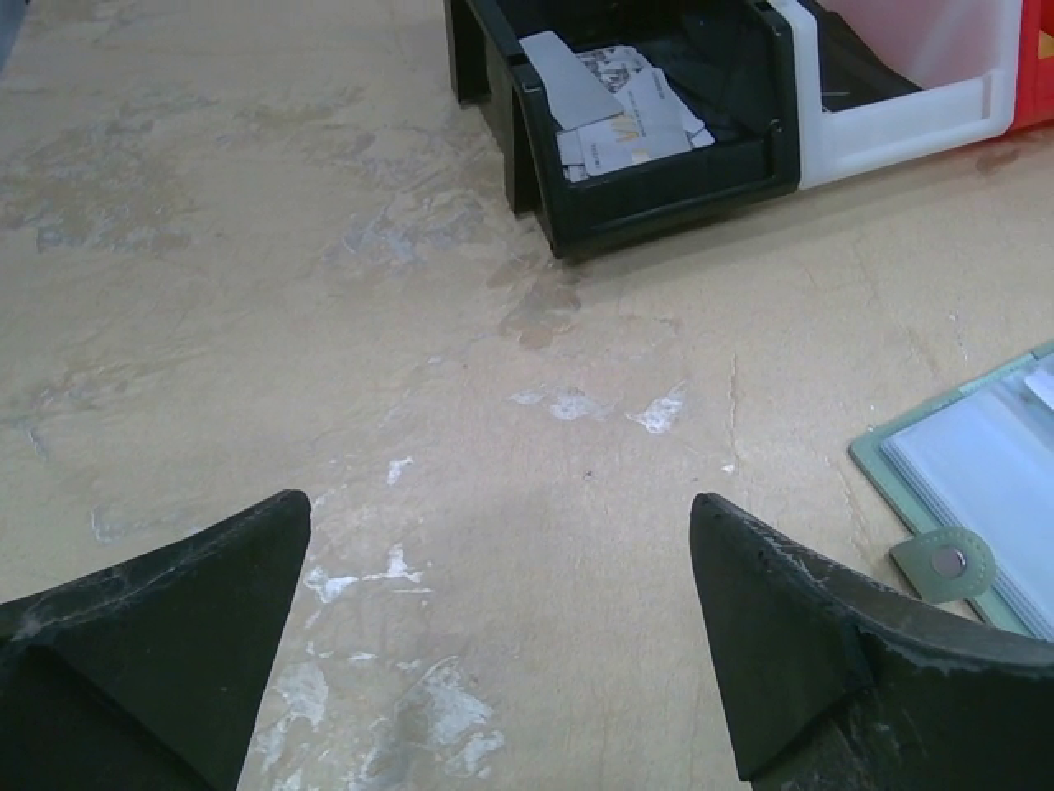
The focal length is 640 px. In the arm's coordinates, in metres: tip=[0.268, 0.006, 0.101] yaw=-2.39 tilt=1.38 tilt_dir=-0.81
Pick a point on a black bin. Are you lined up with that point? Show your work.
Black bin: at (722, 53)
Where the gripper would land if lowered vertically: (514, 605)
Error right in the picture ≈ 0.099 m
Error up in the picture ≈ 0.250 m
Picture right, in the arm's axes = (cos(yaw), sin(yaw)) = (cos(-2.39), sin(-2.39)) = (-0.731, -0.683)
Picture up, in the arm's axes = (-sin(yaw), cos(yaw)) = (0.683, -0.731)
Move = error right × picture right + error up × picture up = 0.099 × (-0.731, -0.683) + 0.250 × (0.683, -0.731) = (0.098, -0.250) m
Target = tip + move = (0.268, 0.006) + (0.098, -0.250) = (0.366, -0.244) m
Length of the move = √(0.098² + (-0.250)²) = 0.269 m
Lined up (within 0.02 m)? 0.269 ≥ 0.02, so no
